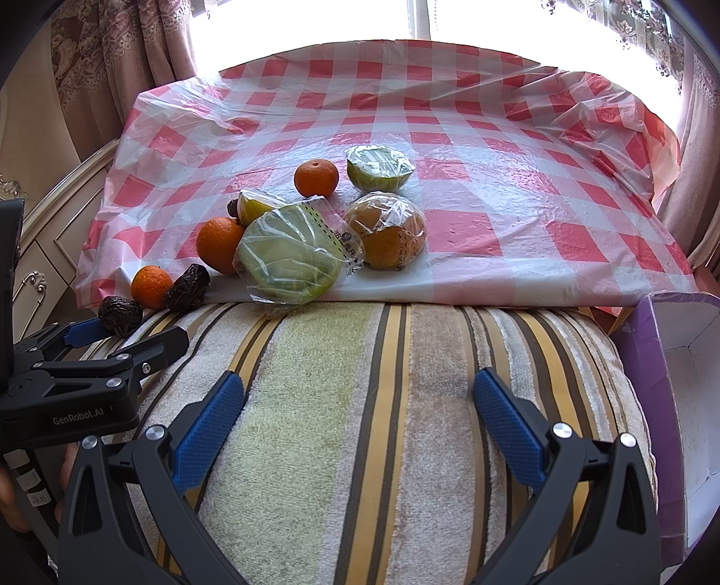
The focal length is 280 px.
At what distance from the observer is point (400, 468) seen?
0.080 metres

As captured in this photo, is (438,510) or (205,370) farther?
(205,370)

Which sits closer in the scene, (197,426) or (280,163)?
(197,426)

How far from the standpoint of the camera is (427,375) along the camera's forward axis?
4.21 inches

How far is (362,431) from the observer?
91mm

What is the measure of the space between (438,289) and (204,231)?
163mm

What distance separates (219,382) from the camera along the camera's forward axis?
0.303 ft

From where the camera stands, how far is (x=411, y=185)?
0.250 metres

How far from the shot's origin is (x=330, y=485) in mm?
75

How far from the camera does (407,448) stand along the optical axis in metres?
0.084

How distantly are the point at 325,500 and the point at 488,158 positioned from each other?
367 millimetres

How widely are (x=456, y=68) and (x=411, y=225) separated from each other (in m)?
0.578

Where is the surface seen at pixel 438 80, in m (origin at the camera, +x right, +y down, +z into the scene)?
(0.175, -0.474, 0.454)

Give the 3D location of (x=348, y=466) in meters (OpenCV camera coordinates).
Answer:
(-0.004, 0.057, 0.081)

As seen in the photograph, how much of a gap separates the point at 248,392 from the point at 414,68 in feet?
2.236

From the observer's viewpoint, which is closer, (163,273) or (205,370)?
(205,370)

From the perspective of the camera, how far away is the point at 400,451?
0.084 meters

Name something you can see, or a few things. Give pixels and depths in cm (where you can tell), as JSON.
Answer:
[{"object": "purple-edged white box", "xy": [675, 392]}, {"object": "wrapped green fruit", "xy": [290, 261], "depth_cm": 15.1}]
